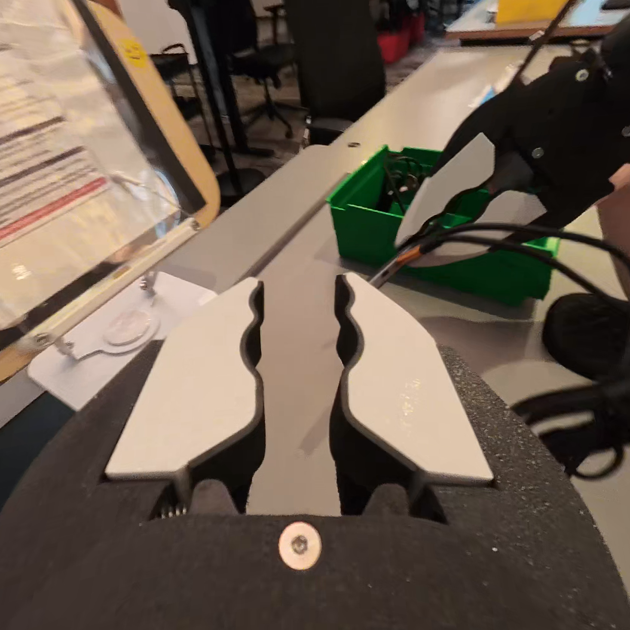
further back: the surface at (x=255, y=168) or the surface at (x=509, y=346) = The surface at (x=255, y=168)
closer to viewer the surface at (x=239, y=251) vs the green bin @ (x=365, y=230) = The green bin @ (x=365, y=230)
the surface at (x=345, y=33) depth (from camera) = 1.316 metres
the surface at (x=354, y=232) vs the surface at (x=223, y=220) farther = The surface at (x=223, y=220)
